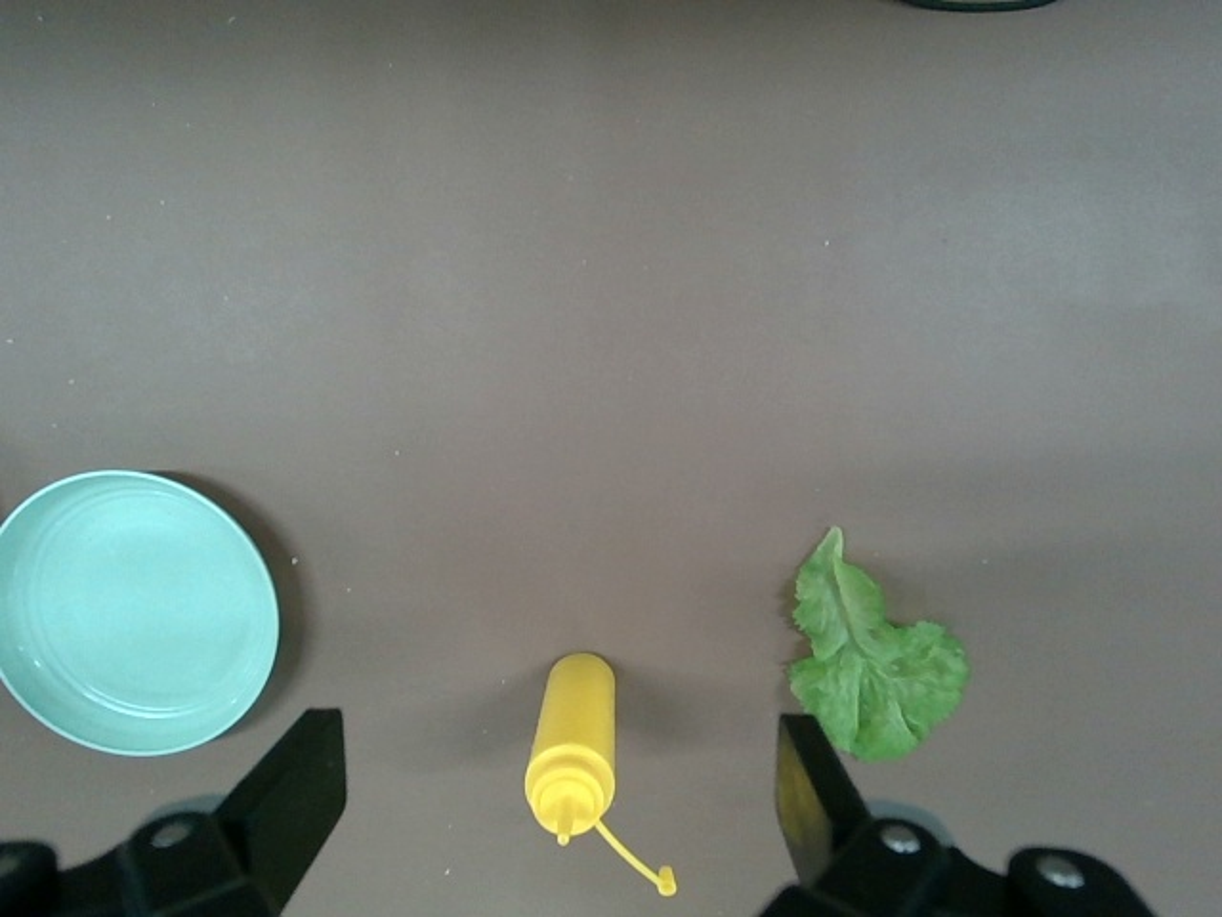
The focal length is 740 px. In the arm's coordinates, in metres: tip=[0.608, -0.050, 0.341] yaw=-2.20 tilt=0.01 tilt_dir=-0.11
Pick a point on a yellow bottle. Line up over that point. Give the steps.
Yellow bottle: at (569, 772)
Spot straight below the gripper: (598, 497)
Gap right in the image ≈ -0.013 m
Gap up in the image ≈ -0.120 m
Image right, in the arm's axes = (cos(yaw), sin(yaw)) = (cos(-2.20), sin(-2.20)) = (-0.589, -0.808)
Image up, in the arm's axes = (-sin(yaw), cos(yaw)) = (0.808, -0.589)
Move = gap right · image right + gap up · image up = -0.013 · (-0.589, -0.808) + (-0.120) · (0.808, -0.589) = (-0.089, 0.081) m
New position = tip + move = (0.608, -0.050) + (-0.089, 0.081) = (0.519, 0.031) m
Distance to move = √((-0.089)² + 0.081²) = 0.120 m
Lined up before moving (within 0.02 m)? 0.120 ≥ 0.02, so no
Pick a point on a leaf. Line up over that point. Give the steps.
Leaf: at (881, 682)
Spot straight below the gripper: (598, 497)
Gap right in the image ≈ 0.196 m
Gap up in the image ≈ -0.132 m
Image right, in the arm's axes = (cos(yaw), sin(yaw)) = (cos(-2.20), sin(-2.20)) = (-0.589, -0.808)
Image up, in the arm's axes = (-sin(yaw), cos(yaw)) = (0.808, -0.589)
Move = gap right · image right + gap up · image up = 0.196 · (-0.589, -0.808) + (-0.132) · (0.808, -0.589) = (-0.222, -0.081) m
New position = tip + move = (0.608, -0.050) + (-0.222, -0.081) = (0.386, -0.131) m
Distance to move = √((-0.222)² + (-0.081)²) = 0.236 m
Lined up before moving (within 0.02 m)? 0.236 ≥ 0.02, so no
